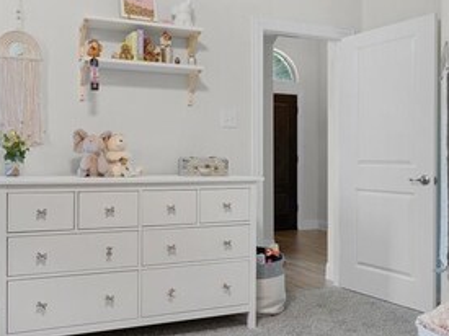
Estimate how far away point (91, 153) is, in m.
2.78
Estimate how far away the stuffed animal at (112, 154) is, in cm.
282.4
